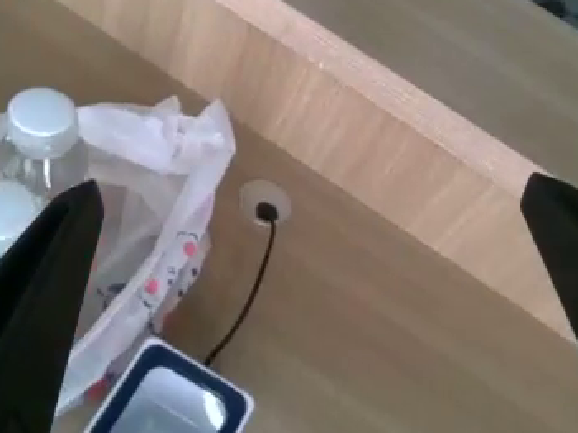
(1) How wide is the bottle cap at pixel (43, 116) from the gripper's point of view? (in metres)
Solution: It measures about 0.035 metres.
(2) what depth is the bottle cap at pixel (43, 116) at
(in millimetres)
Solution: Maybe 297 millimetres.
